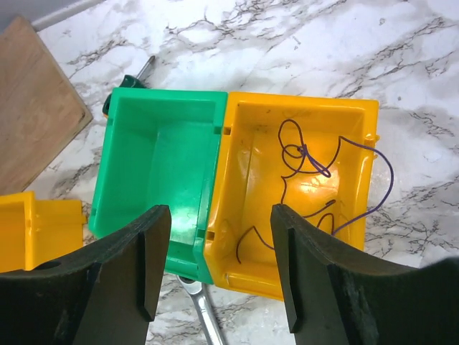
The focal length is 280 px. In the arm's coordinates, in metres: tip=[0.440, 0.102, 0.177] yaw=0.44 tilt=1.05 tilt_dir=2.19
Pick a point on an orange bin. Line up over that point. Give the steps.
Orange bin: at (249, 183)
Spot straight below the gripper: (269, 213)
Offset right in the image ≈ -0.020 m
Offset up in the image ≈ 0.033 m
Image right, in the arm's axes = (cos(yaw), sin(yaw)) = (cos(0.44), sin(0.44)) = (0.905, 0.426)
Image up, in the arm's axes = (-sin(yaw), cos(yaw)) = (-0.426, 0.905)
Move = offset right × image right + offset up × image up = -0.020 × (0.905, 0.426) + 0.033 × (-0.426, 0.905) = (-0.032, 0.021) m
Target = tip + move = (0.440, 0.102) + (-0.032, 0.021) = (0.408, 0.123) m
Distance to move = √((-0.032)² + 0.021²) = 0.038 m
Already lined up (within 0.02 m)? 0.038 ≥ 0.02, so no
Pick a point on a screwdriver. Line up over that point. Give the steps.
Screwdriver: at (130, 80)
Spot straight below the gripper: (269, 213)
Offset right in the image ≈ -0.161 m
Offset up in the image ≈ 0.162 m
Image right, in the arm's axes = (cos(yaw), sin(yaw)) = (cos(0.44), sin(0.44)) = (0.905, 0.426)
Image up, in the arm's axes = (-sin(yaw), cos(yaw)) = (-0.426, 0.905)
Move = offset right × image right + offset up × image up = -0.161 × (0.905, 0.426) + 0.162 × (-0.426, 0.905) = (-0.215, 0.078) m
Target = tip + move = (0.440, 0.102) + (-0.215, 0.078) = (0.225, 0.180) m
Distance to move = √((-0.215)² + 0.078²) = 0.229 m
Already lined up (within 0.02 m)? 0.229 ≥ 0.02, so no
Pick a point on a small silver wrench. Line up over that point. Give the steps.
Small silver wrench: at (196, 290)
Spot straight below the gripper: (269, 213)
Offset right in the image ≈ -0.081 m
Offset up in the image ≈ -0.082 m
Image right, in the arm's axes = (cos(yaw), sin(yaw)) = (cos(0.44), sin(0.44)) = (0.905, 0.426)
Image up, in the arm's axes = (-sin(yaw), cos(yaw)) = (-0.426, 0.905)
Move = offset right × image right + offset up × image up = -0.081 × (0.905, 0.426) + (-0.082) × (-0.426, 0.905) = (-0.038, -0.109) m
Target = tip + move = (0.440, 0.102) + (-0.038, -0.109) = (0.402, -0.007) m
Distance to move = √((-0.038)² + (-0.109)²) = 0.115 m
Already lined up (within 0.02 m)? 0.115 ≥ 0.02, so no
